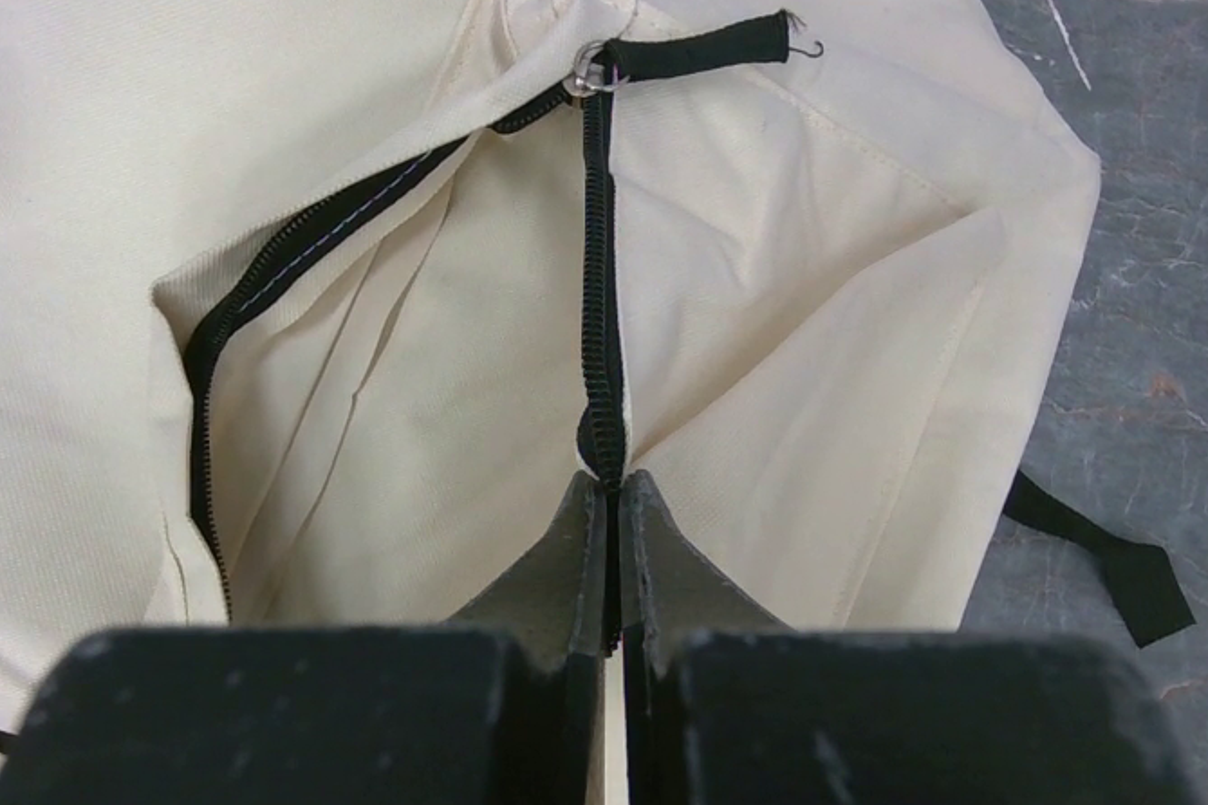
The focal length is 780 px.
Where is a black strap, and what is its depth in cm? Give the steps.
Position in the image: (1142, 583)
Endpoints: (1030, 478), (1183, 629)
Size in the image = √((1183 − 1030)² + (629 − 478)²) = 215 px
True size ≈ 9.3 cm
Distance from the camera = focal length × true size / size in the image = 780 × 9.3 / 215 = 33.7 cm
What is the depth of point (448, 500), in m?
0.228
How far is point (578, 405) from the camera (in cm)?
23.2
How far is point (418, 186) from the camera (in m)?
0.206
